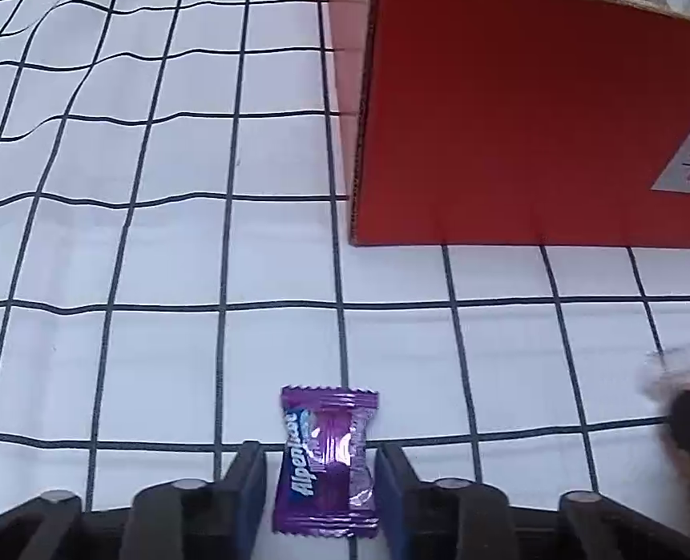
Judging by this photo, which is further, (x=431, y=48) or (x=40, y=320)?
(x=40, y=320)

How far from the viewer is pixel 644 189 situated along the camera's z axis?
182mm

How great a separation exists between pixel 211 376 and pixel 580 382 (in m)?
0.118

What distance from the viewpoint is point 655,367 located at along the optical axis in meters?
0.188

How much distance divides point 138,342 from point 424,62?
0.120 meters

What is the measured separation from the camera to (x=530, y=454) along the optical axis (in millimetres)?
169

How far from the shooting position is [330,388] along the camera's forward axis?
0.163 metres

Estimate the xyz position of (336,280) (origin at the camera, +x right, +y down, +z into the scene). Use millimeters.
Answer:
(-3, 0, 199)

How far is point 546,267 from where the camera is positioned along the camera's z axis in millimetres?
206

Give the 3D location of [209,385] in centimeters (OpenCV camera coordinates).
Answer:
(-4.1, 3.2, 17.6)

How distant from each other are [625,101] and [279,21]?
19.0 cm

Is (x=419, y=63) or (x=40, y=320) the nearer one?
(x=419, y=63)

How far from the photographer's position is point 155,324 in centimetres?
18.5

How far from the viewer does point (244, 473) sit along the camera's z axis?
12.0 cm

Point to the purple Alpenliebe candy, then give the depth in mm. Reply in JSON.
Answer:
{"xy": [326, 461], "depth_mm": 149}

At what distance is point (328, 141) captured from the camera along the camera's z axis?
0.768ft

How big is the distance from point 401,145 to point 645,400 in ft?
0.380

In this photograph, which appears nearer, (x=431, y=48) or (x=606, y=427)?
(x=431, y=48)
